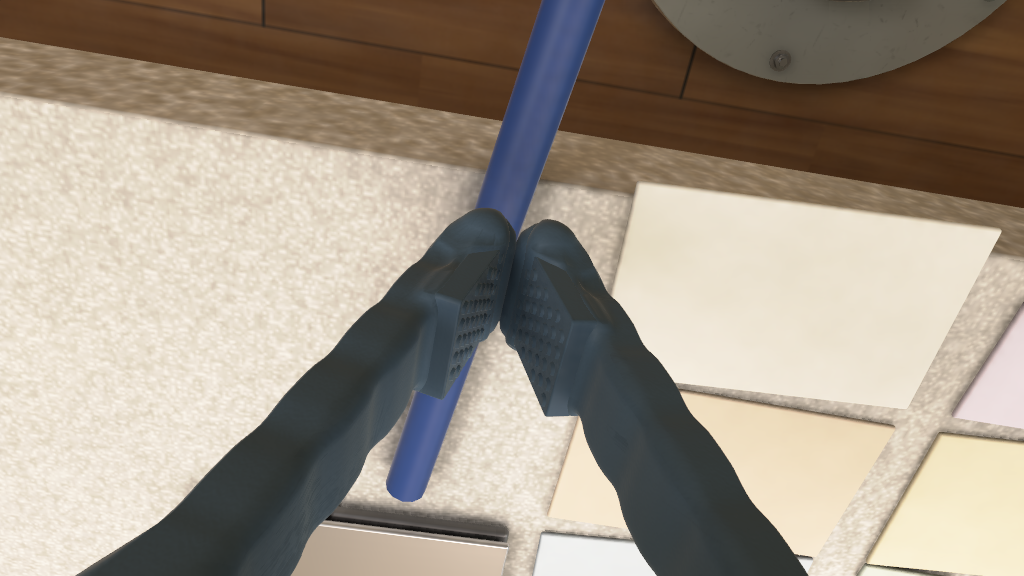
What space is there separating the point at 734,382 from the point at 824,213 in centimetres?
6.9

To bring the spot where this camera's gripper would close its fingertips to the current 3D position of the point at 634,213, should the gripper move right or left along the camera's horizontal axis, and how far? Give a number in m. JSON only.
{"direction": "right", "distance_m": 0.040}

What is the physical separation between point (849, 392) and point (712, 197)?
0.10 metres

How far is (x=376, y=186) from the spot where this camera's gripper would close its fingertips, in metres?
0.07

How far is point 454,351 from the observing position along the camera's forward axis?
0.14 metres

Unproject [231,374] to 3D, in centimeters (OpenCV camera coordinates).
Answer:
(-10.4, 3.2, 25.6)

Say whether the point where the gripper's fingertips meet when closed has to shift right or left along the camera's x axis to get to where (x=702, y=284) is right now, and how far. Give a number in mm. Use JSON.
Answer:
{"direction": "right", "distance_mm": 65}

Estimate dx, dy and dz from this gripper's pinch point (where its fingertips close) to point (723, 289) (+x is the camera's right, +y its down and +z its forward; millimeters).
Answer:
(73, 6, 57)

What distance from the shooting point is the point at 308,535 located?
104 millimetres

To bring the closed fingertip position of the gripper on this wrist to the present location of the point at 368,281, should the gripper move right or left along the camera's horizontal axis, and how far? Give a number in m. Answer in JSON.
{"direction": "left", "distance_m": 0.048}

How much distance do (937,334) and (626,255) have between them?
11.5 cm

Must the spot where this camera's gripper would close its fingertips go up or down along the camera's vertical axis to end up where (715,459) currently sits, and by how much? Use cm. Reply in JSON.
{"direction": "down", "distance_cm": 3.2}

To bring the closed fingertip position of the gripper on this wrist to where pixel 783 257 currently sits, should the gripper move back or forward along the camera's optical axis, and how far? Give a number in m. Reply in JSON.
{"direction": "forward", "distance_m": 0.050}

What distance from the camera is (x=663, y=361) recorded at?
248 mm

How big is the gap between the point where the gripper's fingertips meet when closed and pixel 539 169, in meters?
0.04

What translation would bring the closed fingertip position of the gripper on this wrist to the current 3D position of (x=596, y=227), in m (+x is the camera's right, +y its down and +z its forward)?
(0.029, -0.015, 0.048)

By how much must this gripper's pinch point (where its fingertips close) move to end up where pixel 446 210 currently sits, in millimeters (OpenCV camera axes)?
(-20, -20, 46)

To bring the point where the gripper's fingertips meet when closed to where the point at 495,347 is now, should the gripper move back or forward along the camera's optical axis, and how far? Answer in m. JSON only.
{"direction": "forward", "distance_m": 0.072}

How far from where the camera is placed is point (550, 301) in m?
0.15

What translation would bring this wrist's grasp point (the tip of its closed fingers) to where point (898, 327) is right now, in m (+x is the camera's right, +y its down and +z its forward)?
(0.135, 0.019, 0.063)
